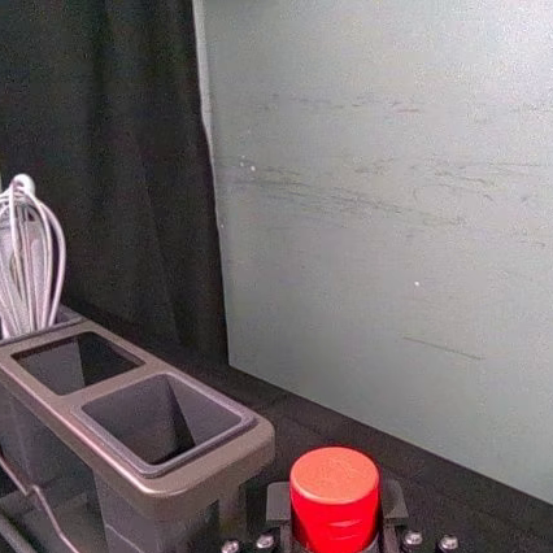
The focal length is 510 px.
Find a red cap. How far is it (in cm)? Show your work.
Position in the image: (335, 491)
Opposite edges: (291, 503), (380, 503)
Apparent size = 380 - 291 = 89 px
Physical size: about 2.4 cm
Distance from the camera = focal length * physical size / apparent size = 510 * 2.4 / 89 = 13.8 cm
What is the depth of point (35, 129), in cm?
79.0
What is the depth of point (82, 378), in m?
0.285
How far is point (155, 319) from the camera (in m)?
1.008
